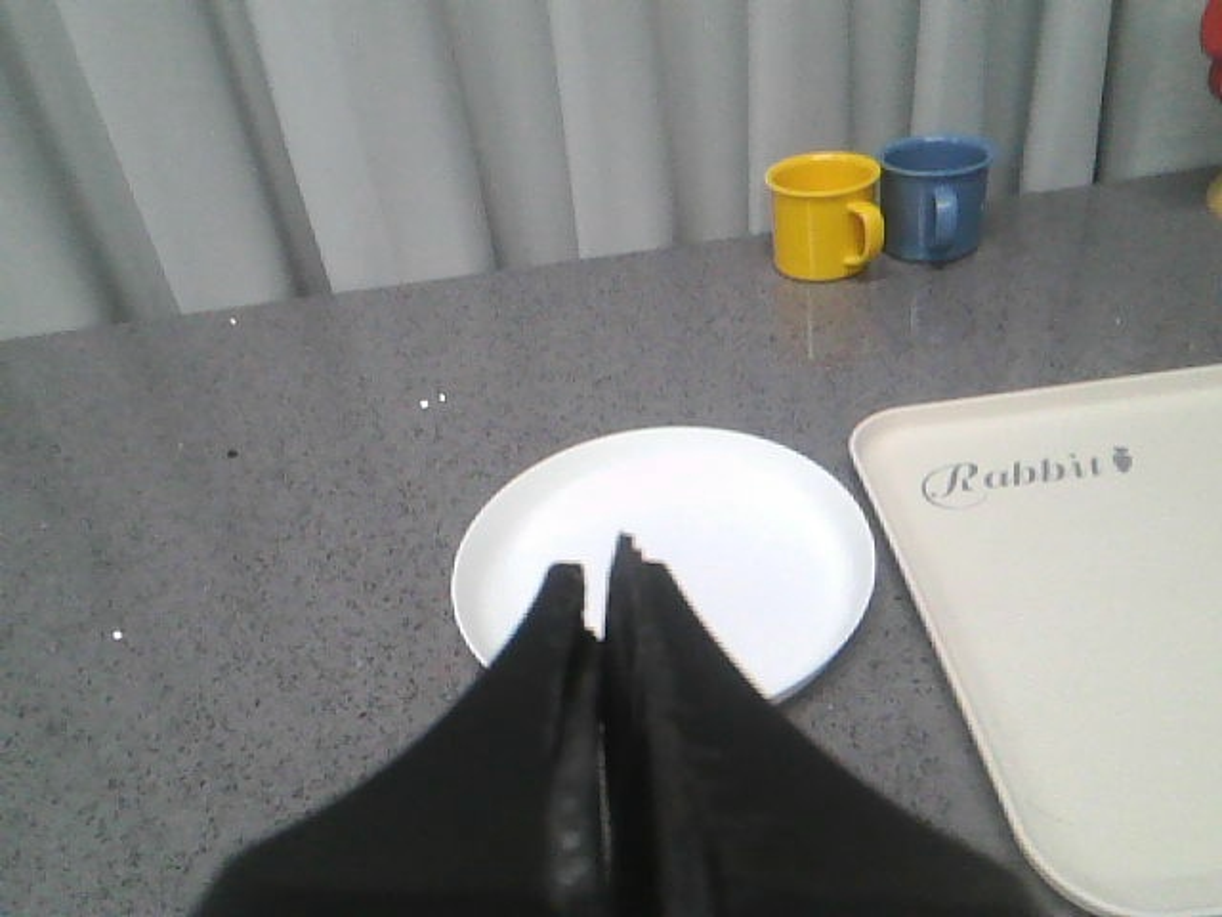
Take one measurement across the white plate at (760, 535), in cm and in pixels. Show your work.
Actual size ≈ 18.4 cm
Opposite edges: (467, 530), (873, 579)
Size in pixels = √((873 - 467)² + (579 - 530)²) = 409 px
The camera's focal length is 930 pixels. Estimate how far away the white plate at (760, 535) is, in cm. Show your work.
Depth = focal length × actual size / size in pixels = 930 × 18.4 / 409 = 41.8 cm
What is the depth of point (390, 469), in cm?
52.7
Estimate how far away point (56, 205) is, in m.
0.677
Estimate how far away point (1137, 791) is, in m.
0.310
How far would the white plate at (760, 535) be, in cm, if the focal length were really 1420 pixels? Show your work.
Depth = focal length × actual size / size in pixels = 1420 × 18.4 / 409 = 63.9 cm
